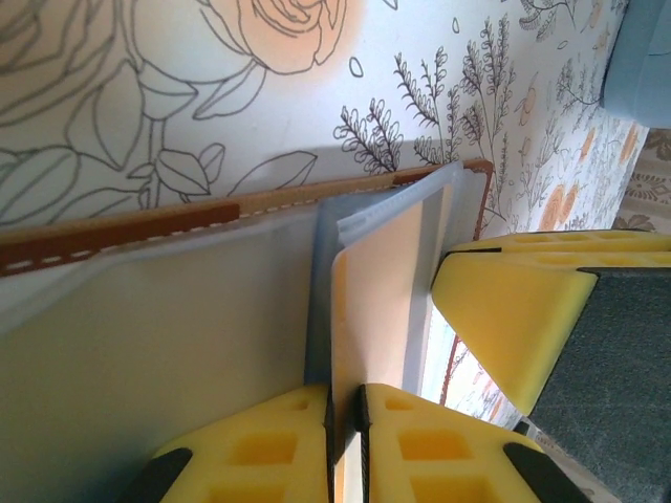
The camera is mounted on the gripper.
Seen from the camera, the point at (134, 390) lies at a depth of 6 cm.
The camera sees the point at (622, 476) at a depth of 9 cm.
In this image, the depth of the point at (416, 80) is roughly 9 cm.
